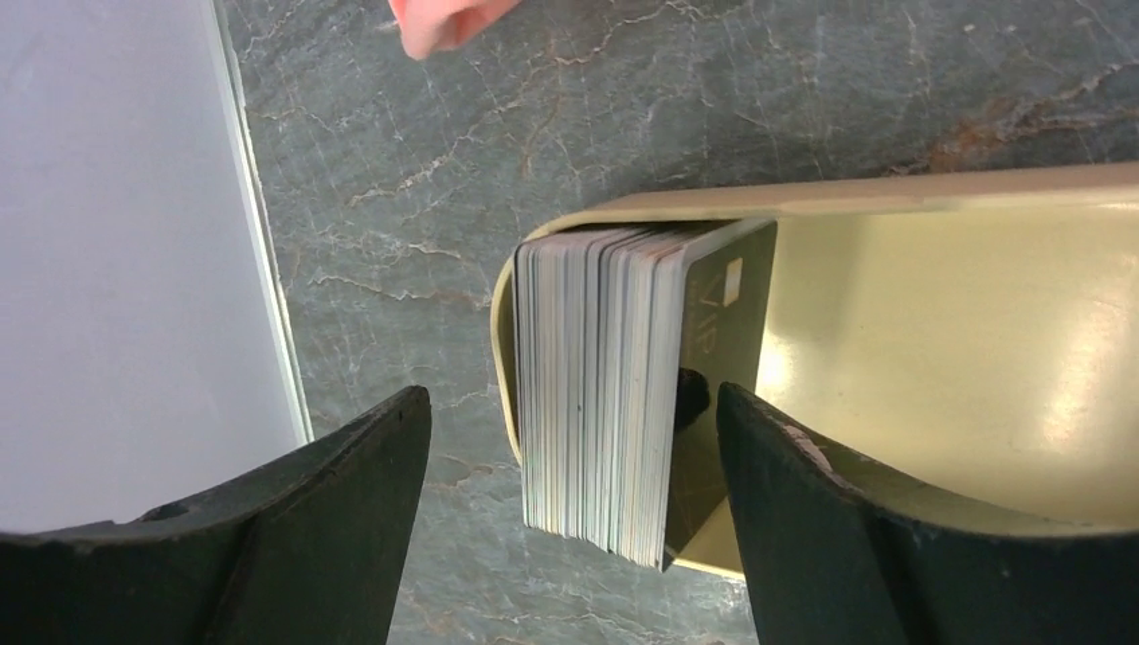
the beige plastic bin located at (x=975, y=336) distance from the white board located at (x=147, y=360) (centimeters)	35.9
